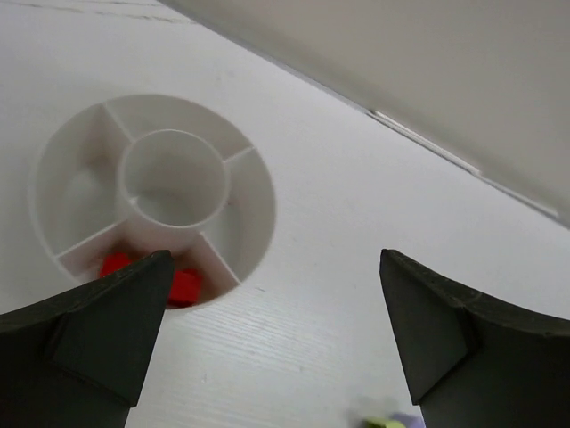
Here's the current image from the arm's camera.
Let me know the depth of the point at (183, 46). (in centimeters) About 38.1 centimeters
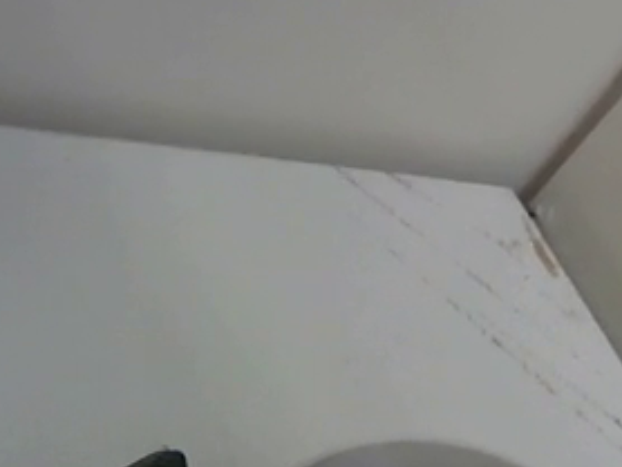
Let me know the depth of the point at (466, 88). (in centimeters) About 47.9 centimeters
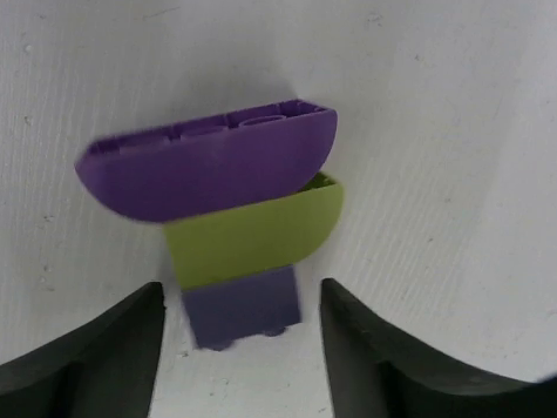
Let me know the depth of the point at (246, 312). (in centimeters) About 12.8 centimeters
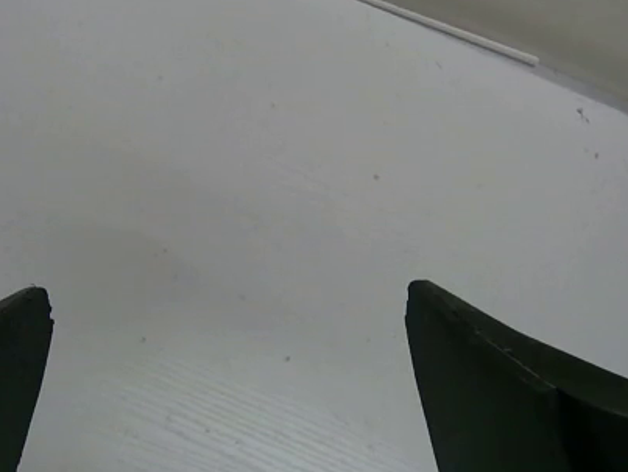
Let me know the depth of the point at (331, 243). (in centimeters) About 41.9 centimeters
